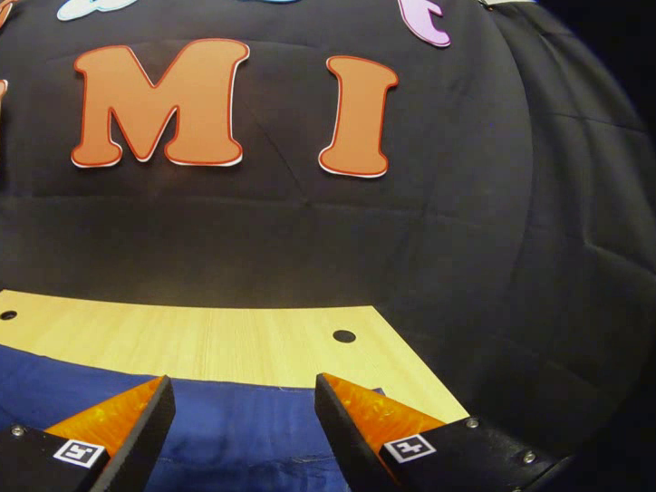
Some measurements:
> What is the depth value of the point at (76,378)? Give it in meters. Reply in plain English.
Looking through the camera, the point at (76,378) is about 0.278 m away.
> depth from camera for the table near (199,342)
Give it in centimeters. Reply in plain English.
Along the camera's viewing axis, the table near (199,342) is 48.7 cm out.
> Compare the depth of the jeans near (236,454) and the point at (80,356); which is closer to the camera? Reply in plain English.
In the comparison between the jeans near (236,454) and the point at (80,356), the closer to the camera is the jeans near (236,454).
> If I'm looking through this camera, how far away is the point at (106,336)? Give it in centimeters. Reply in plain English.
The camera sees the point at (106,336) at a depth of 41.0 cm.
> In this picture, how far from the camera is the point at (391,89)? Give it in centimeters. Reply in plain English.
Relative to the camera, the point at (391,89) sits at a depth of 52.4 cm.
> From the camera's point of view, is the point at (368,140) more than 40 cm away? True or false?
True
